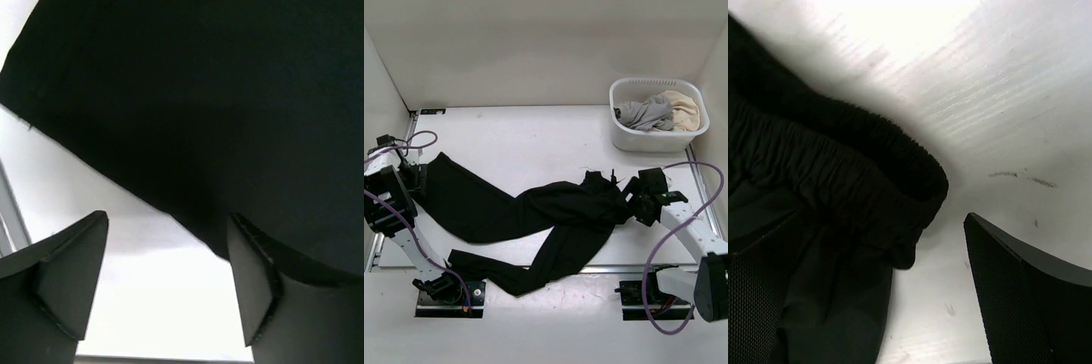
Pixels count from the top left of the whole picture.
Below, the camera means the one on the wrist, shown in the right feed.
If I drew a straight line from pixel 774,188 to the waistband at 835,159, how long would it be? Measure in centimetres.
4.0
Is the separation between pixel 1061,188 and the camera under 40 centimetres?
Yes
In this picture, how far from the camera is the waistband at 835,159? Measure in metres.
0.152
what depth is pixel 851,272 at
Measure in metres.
0.178
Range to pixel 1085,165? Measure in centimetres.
15.3
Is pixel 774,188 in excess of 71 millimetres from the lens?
Yes
